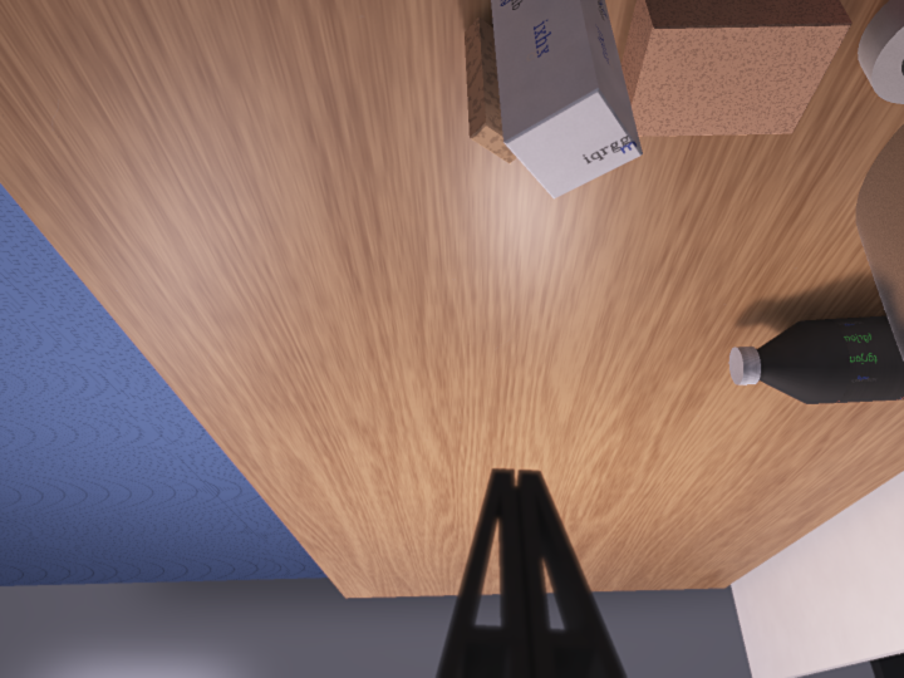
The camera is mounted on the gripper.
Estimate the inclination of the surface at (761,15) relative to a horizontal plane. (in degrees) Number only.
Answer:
90
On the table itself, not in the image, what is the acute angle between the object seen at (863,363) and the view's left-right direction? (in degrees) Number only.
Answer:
4
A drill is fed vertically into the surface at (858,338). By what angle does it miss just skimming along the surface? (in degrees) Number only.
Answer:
1
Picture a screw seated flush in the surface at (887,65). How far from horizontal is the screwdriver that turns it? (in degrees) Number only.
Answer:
90
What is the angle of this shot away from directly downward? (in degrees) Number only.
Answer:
58
